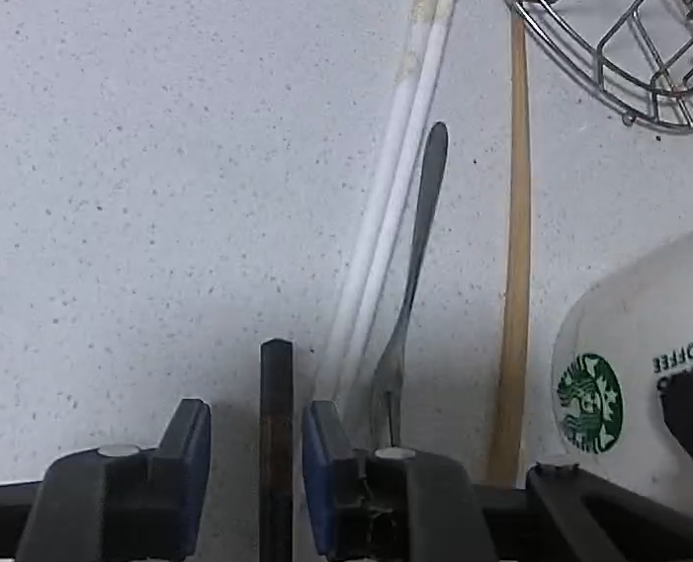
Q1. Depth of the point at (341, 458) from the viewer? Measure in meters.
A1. 0.115 meters

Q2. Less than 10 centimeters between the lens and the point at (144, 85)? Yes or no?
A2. No

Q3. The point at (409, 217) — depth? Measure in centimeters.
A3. 23.5 centimeters

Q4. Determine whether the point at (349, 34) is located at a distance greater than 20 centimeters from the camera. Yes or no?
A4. Yes

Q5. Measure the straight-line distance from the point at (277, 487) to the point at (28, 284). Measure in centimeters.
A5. 8.2 centimeters

